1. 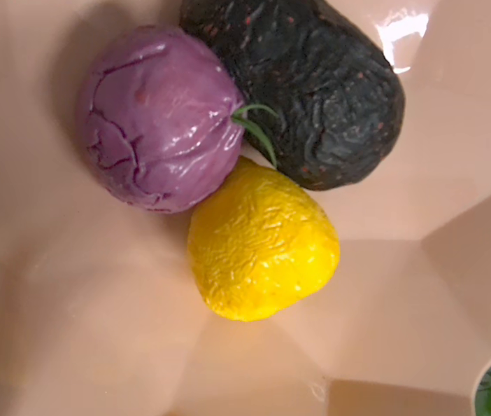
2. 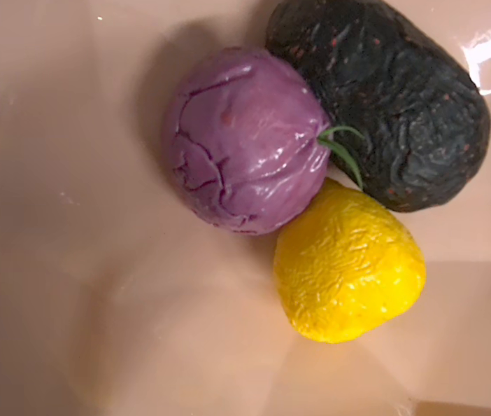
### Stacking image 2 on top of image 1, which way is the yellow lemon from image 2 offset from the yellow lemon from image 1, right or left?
Right.

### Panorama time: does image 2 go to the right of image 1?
No.

